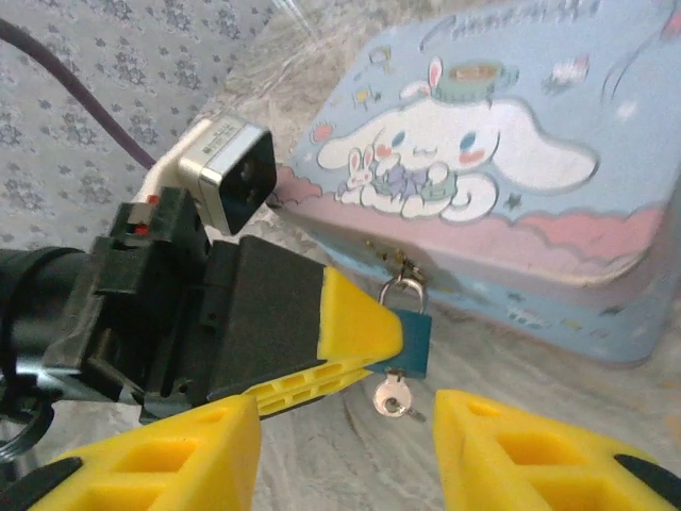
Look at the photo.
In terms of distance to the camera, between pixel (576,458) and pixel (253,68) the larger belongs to pixel (253,68).
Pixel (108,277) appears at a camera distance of 0.12 metres.
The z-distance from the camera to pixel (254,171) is 0.19 metres.
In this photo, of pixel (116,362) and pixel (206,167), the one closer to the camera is pixel (116,362).
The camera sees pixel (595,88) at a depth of 0.14 metres.
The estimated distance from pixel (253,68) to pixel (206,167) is 0.47 metres.
